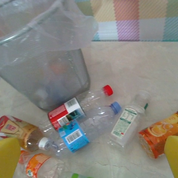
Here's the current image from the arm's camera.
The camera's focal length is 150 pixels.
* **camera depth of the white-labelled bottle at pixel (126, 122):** 12.7 in
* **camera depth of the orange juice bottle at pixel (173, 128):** 11.3 in
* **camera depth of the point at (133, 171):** 12.3 in
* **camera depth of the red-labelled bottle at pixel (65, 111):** 15.2 in
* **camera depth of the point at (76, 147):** 13.3 in
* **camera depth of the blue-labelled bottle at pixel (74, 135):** 13.1 in
